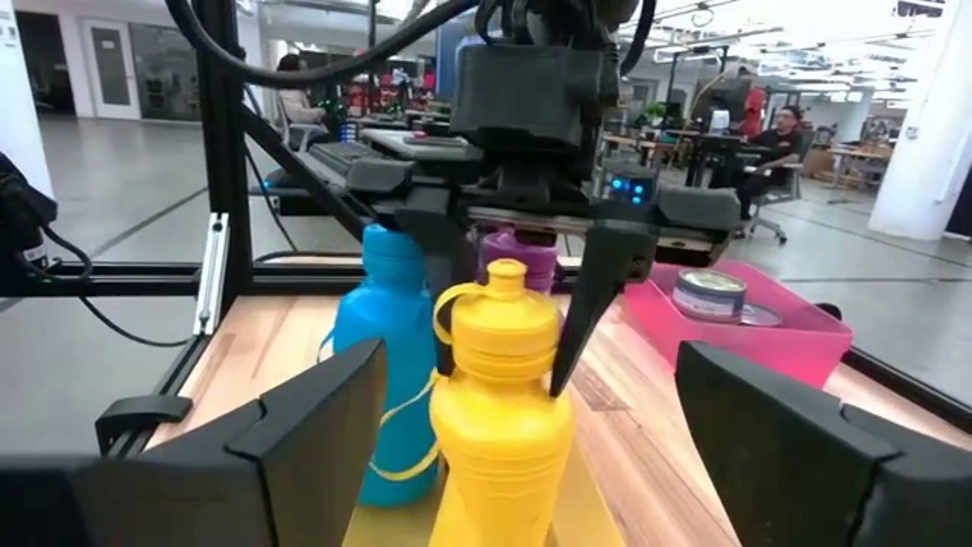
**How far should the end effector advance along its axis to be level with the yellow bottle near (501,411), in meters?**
0.081 meters

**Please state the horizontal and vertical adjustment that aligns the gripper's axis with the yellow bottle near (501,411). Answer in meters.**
left: 0.004 meters and down: 0.073 meters

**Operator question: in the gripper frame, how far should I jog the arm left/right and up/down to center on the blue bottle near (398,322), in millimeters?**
left: 62 millimeters and down: 72 millimeters

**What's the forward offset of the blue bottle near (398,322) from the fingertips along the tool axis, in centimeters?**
16.6 centimeters

